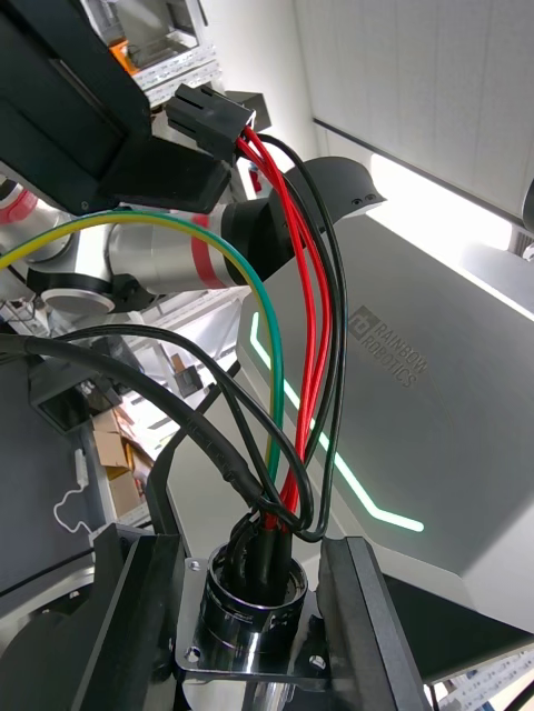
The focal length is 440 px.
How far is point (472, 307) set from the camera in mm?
215

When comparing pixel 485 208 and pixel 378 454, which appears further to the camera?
pixel 485 208

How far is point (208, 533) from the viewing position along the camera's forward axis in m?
0.254

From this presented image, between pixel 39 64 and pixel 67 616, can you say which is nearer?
pixel 39 64

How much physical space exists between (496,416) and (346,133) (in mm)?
3591

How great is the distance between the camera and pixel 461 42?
2071 mm

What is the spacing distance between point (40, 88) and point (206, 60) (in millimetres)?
2594

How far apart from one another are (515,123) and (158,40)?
6.149ft

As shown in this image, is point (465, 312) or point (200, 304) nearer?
point (465, 312)

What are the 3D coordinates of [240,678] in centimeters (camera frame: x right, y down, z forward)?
(-0.4, 6.3, 8.4)

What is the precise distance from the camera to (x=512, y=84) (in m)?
1.944

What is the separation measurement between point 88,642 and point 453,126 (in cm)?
278.1

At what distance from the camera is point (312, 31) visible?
2.987 m

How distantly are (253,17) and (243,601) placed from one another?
353.8 centimetres

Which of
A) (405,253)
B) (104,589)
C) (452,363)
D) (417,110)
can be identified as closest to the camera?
(452,363)

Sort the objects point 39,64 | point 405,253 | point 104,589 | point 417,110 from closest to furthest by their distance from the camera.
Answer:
point 39,64 → point 405,253 → point 104,589 → point 417,110

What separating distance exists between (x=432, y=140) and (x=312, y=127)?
4.332ft

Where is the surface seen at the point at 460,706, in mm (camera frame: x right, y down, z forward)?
(779, 1399, 1710)

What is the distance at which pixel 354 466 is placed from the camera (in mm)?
213

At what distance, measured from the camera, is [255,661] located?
0.289 ft

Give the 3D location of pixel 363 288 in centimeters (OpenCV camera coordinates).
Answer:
(6.1, -4.0, 26.7)

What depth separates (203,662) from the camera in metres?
0.087

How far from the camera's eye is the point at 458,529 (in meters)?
0.167
